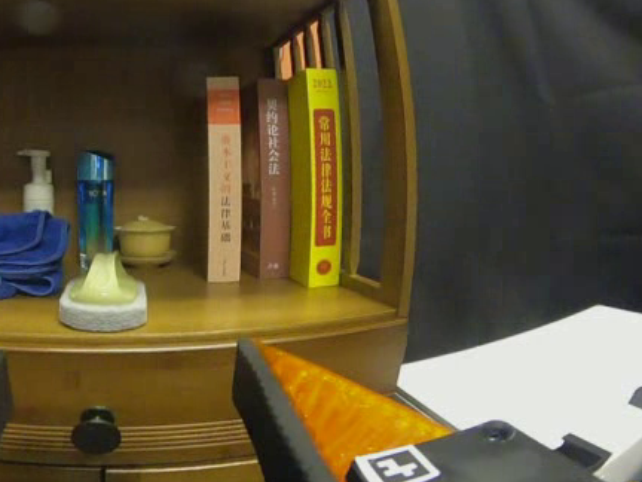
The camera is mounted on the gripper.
[INFO] depth separation the point at (385, 429) to the lidded cup near (144, 240): 51 cm
[INFO] camera-to-pump bottle near (37, 182) distance: 59 cm
[INFO] the point at (476, 110) camera distance: 136 cm
[INFO] the blue bottle near (94, 204) depth from viewpoint: 62 cm
[INFO] farther from lens, the round dark knob near (94, 430) or the point at (8, 63): The point at (8, 63)
[INFO] depth of the countertop near (187, 320): 43 cm
